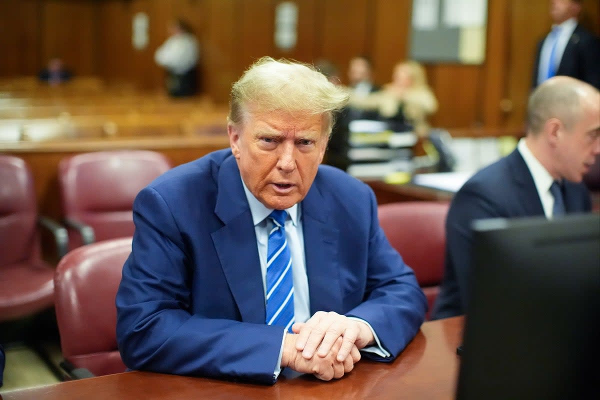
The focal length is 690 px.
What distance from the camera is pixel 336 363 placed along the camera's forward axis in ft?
4.72

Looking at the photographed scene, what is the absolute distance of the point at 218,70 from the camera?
12.4 m

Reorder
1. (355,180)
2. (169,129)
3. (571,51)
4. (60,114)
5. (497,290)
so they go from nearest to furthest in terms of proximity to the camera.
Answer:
(497,290) → (355,180) → (571,51) → (169,129) → (60,114)

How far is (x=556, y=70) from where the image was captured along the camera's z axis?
17.3ft

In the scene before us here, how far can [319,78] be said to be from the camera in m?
1.67

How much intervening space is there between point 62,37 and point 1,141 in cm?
1452

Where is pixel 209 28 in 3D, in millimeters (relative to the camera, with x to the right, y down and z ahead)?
(-1649, -3121, 12500)

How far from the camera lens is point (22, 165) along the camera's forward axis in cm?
364

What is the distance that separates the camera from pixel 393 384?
4.66 ft

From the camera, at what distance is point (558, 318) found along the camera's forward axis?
868 millimetres

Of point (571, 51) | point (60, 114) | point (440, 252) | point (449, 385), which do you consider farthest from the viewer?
point (60, 114)

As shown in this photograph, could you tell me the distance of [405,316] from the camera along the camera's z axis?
1.71 meters

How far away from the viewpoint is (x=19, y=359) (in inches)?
147

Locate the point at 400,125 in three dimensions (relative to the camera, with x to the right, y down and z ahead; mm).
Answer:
(1073, -791, 7328)

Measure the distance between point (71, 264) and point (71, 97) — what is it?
9.57 meters

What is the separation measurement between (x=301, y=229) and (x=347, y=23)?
8.48 metres

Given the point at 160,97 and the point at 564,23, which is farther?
the point at 160,97

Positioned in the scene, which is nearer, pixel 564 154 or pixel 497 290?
pixel 497 290

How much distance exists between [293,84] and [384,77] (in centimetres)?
805

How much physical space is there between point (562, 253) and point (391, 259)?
108 cm

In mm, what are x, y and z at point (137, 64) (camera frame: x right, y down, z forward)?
(-3788, -3158, 16062)

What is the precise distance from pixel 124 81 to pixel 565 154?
15281mm
